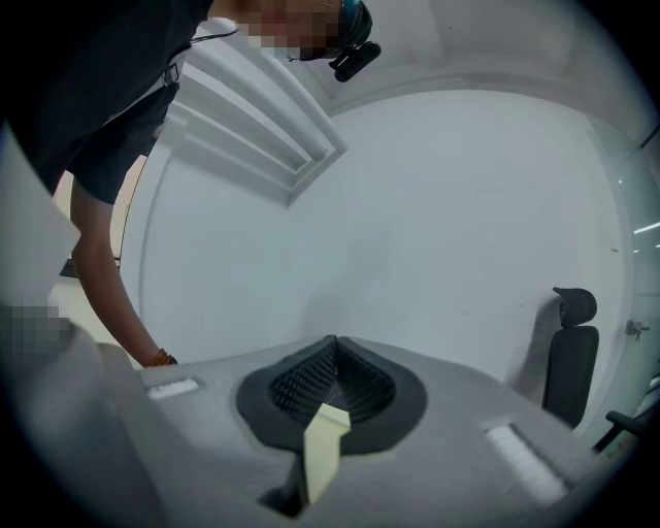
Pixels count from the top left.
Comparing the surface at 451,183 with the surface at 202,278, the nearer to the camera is the surface at 451,183.
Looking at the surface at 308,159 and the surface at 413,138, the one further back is the surface at 308,159.
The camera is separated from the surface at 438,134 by 26.9 inches.
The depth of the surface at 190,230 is 28.2 inches.
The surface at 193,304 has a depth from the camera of 28.9 inches.
